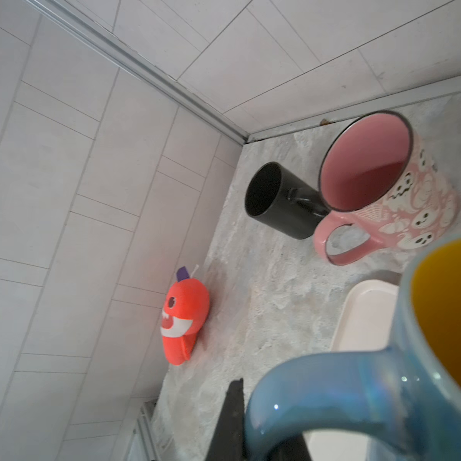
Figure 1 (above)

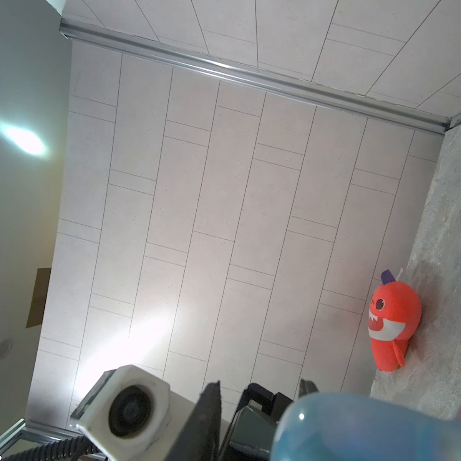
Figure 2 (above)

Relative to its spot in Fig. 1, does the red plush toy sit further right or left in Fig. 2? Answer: Right.
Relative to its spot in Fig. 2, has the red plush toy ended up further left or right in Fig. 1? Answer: Left.
